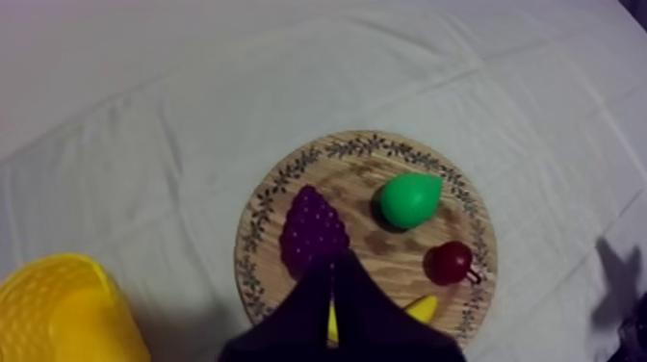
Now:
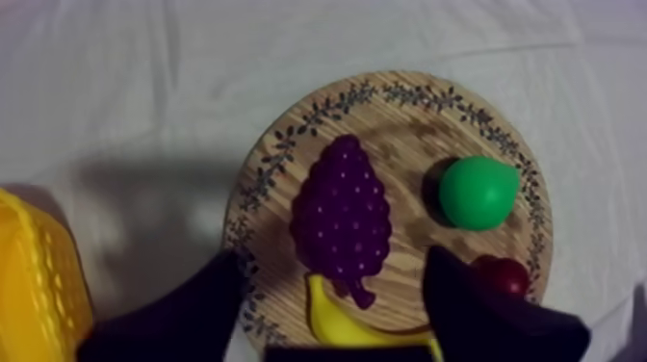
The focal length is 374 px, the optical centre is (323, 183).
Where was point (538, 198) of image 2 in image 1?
[468, 194]
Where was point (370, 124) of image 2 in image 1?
[321, 175]
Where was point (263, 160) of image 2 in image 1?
[252, 215]
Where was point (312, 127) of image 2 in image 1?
[282, 186]
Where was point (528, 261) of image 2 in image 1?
[473, 242]
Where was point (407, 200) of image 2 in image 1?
[361, 221]
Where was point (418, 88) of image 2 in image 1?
[350, 142]
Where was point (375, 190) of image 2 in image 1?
[331, 214]
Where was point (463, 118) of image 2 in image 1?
[389, 154]
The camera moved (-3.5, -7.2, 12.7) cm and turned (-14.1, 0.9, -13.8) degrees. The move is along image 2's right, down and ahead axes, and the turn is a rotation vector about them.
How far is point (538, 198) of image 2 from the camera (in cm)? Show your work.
Match in image 1: (468, 194)
Lens distortion: too large to triangulate
Estimated depth: about 34.4 cm
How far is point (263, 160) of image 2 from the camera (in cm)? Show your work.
Match in image 1: (252, 215)
Lens distortion: small
With the camera's turn undone = (252, 215) rotated by (14.1, -0.9, 13.8) degrees = (250, 104)
Disparity in y = 104 - 160 = -56 px
Pixels from centre = 104 - 183 = -79 px
Depth = (focal length * move down - pixels from centre * move ahead) / disparity = (374 * (-7.2) - (-79) * 12.7) / (-56) = (-2692.8 - (-1003.3)) / (-56) = -1689.5 / (-56) = 30.2 cm
